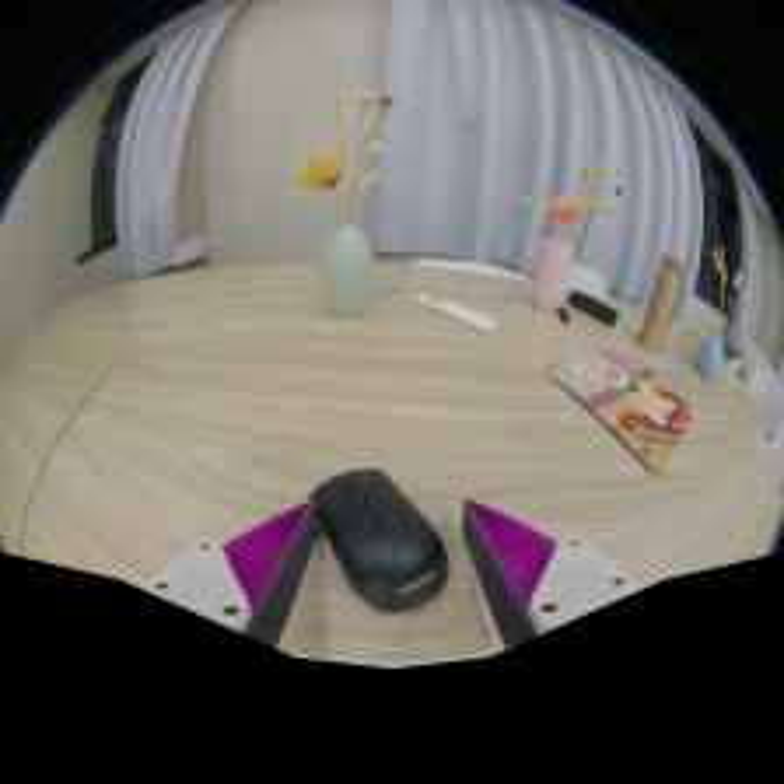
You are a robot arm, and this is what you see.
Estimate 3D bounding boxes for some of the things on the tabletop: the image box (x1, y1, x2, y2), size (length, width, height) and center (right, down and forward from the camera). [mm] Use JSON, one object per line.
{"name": "black computer mouse", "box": [312, 469, 448, 612], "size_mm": [91, 50, 47], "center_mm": [-9, 85, 161]}

